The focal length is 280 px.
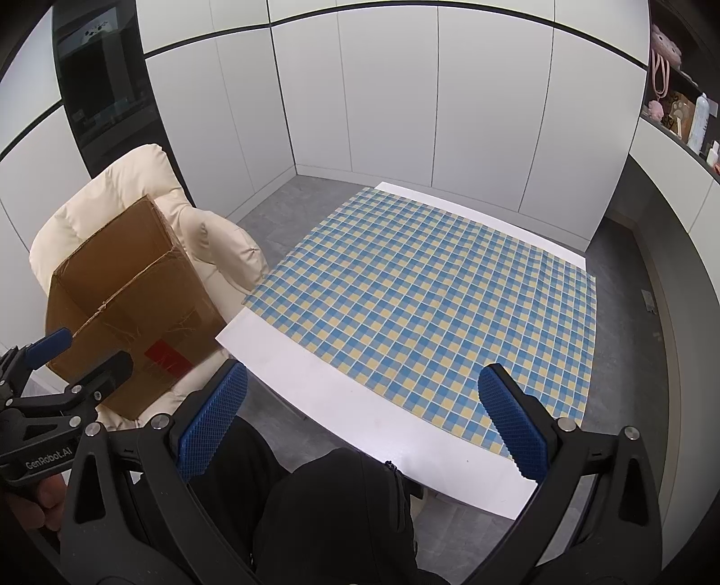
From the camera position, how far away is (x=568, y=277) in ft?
1.464

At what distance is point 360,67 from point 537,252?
1.153 m

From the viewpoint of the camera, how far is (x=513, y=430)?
74 mm

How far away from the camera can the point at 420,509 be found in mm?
552

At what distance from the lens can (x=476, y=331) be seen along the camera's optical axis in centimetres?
39.5

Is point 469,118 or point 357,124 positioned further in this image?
point 357,124

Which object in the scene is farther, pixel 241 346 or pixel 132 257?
pixel 132 257

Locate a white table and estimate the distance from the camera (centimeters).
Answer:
[314,386], 35.9 centimeters

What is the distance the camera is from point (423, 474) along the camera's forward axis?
0.272 m

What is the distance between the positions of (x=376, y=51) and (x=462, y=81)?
40.8cm

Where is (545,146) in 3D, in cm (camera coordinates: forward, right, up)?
(89.2, 79.7, 59.4)

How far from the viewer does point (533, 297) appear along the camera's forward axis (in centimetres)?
42.4

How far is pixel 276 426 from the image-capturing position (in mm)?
737

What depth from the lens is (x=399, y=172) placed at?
1.384m

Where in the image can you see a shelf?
(678, 141)

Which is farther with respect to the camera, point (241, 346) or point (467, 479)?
point (241, 346)

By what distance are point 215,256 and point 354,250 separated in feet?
1.000

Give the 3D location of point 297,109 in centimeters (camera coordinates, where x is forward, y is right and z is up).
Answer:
(134.2, -36.8, 100.6)

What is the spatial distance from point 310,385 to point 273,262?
0.930 meters
